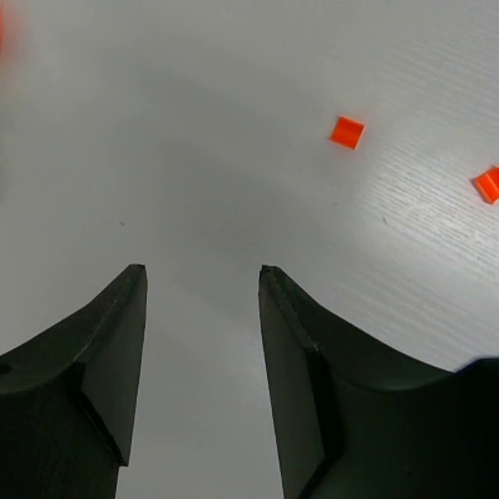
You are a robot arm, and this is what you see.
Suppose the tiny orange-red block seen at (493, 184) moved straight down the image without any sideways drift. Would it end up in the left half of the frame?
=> No
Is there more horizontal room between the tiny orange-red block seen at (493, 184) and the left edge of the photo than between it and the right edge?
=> Yes
